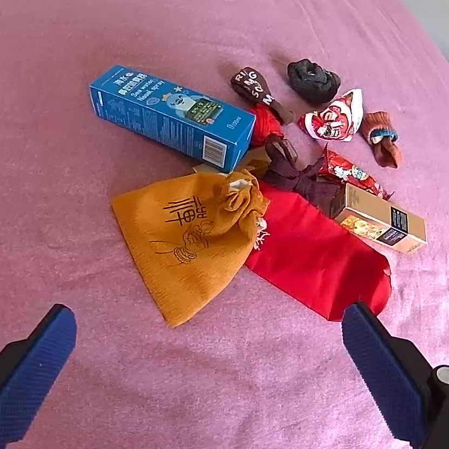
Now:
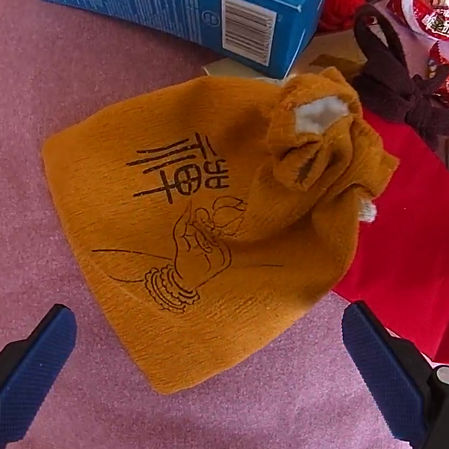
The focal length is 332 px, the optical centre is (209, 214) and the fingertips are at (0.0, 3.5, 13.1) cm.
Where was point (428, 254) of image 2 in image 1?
[313, 257]
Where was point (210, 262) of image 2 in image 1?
[199, 246]
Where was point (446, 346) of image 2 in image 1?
[334, 309]
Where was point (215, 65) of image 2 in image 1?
[199, 166]
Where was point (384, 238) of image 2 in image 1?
[285, 248]
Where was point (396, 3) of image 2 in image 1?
[302, 122]
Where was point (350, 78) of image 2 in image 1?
[262, 171]
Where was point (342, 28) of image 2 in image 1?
[263, 144]
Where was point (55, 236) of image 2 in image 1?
[118, 245]
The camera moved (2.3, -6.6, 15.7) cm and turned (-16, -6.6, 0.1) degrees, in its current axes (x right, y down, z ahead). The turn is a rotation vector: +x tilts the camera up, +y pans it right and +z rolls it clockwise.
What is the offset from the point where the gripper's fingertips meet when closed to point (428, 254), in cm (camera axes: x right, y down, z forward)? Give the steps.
Match in image 1: (313, 257)
Lens distortion: significant, but it mostly cancels in the depth
With the camera's turn undone = (313, 257) rotated by (16, 6.6, -0.1) degrees = (357, 163)
Shift in y = 163 − 254 = -91 px
Pixels from centre = 163 − 214 = -51 px
Depth = (focal length × move down − pixels from centre × move ahead) / shift = (332 × (-6.6) − (-51) × 15.7) / (-91) = (-2191.2 − (-800.7)) / (-91) = -1390.5 / (-91) = 15.3 cm
Right of the camera ≈ 12.1 cm
Down from the camera ≈ 2.2 cm
Offset = (right, down, depth) − fingertips = (12.1, 2.2, 15.3) − (0.0, 3.5, 13.1) = (12.1, -1.3, 2.2) cm
Between the fingers? no
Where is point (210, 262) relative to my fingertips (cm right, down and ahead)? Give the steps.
Match in image 1: (199, 246)
Lens distortion: small
With the camera's turn undone = (199, 246) rotated by (16, 6.6, -0.1) degrees = (238, 152)
Shift in y = 152 − 262 = -110 px
Pixels from centre = 152 − 214 = -62 px
Depth = (focal length × move down − pixels from centre × move ahead) / shift = (332 × (-6.6) − (-62) × 15.7) / (-110) = (-2191.2 − (-973.4)) / (-110) = -1217.8 / (-110) = 11.1 cm
Right of the camera = (x − centre x) × depth / focal length = (210 − 209) × 11.1 / 332 = 0.0 cm
Down from the camera = (y − centre y) × depth / focal length = (262 − 214) × 11.1 / 332 = 1.6 cm
Offset = (right, down, depth) − fingertips = (0.0, 1.6, 11.1) − (0.0, 3.5, 13.1) = (0.0, -1.9, -2.0) cm
Between the fingers? no
